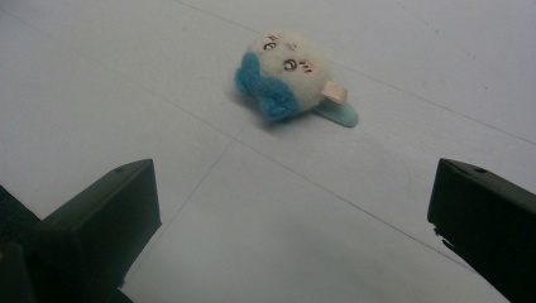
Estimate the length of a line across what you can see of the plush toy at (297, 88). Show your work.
Physical size ≈ 7.1 cm
Opposite edges: (252, 43), (328, 119)
Size in pixels = sqrt((328 - 252)^2 + (119 - 43)^2) = 107 px
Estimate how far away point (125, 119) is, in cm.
19.9
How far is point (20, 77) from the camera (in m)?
0.22
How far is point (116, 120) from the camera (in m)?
0.20
